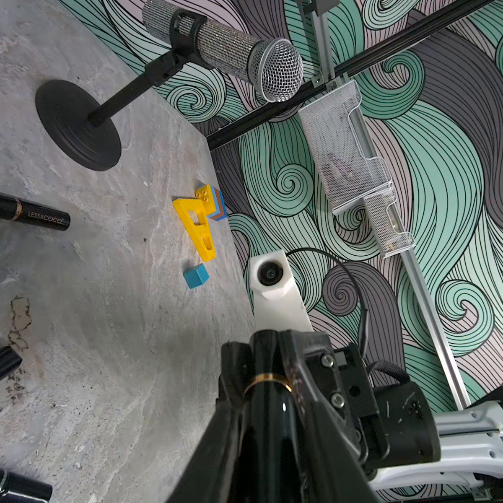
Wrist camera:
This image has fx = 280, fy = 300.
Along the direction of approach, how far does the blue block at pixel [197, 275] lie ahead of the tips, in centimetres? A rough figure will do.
The blue block at pixel [197, 275] is 37 centimetres ahead.
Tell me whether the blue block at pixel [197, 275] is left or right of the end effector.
Easy: left.
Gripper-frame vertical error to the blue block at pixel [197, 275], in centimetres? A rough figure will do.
The gripper's vertical error to the blue block at pixel [197, 275], expressed in its own frame, is 17 centimetres down.
